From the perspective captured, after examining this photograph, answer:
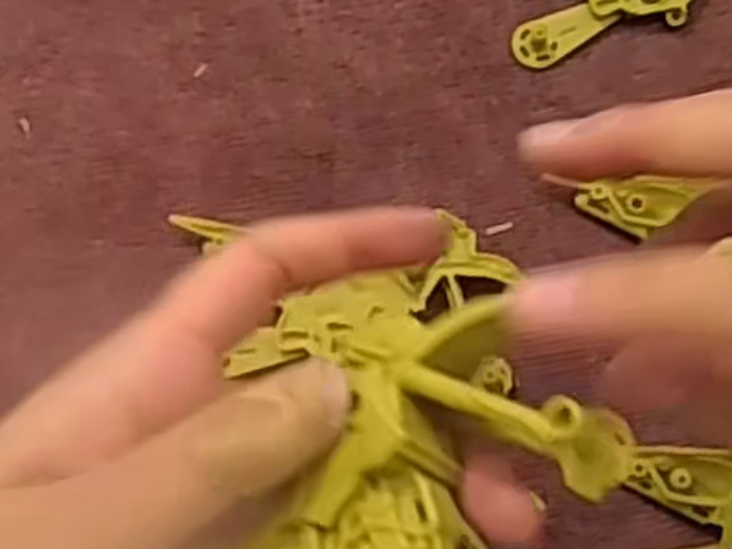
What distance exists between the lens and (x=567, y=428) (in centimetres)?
18.5

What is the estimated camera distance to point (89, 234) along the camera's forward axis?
1.163 ft

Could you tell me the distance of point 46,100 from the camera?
365 mm

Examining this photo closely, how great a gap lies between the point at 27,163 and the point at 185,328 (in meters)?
0.17

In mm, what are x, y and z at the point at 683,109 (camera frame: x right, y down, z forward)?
(57, -29, 196)

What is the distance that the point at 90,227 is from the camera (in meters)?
0.35

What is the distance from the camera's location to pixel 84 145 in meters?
0.36

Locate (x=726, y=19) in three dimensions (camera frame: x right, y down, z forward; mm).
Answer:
(119, -84, 361)

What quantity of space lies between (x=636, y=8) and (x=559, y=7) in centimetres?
2.5

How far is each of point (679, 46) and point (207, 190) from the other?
16.0 centimetres

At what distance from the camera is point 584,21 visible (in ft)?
1.18

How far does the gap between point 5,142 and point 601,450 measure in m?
0.24

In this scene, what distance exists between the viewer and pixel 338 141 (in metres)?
0.36

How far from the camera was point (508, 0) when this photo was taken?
36.4 cm

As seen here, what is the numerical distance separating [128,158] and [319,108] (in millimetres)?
63

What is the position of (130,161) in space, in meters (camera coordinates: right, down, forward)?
(-0.075, -0.036, 0.360)

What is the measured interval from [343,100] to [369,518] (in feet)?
0.62

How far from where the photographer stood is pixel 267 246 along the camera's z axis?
0.771ft
